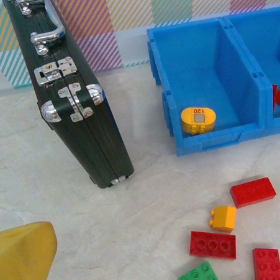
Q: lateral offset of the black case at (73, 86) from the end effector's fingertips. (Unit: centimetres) 10.3 centimetres to the left
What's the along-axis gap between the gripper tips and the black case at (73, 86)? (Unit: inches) roughly 7.0 inches
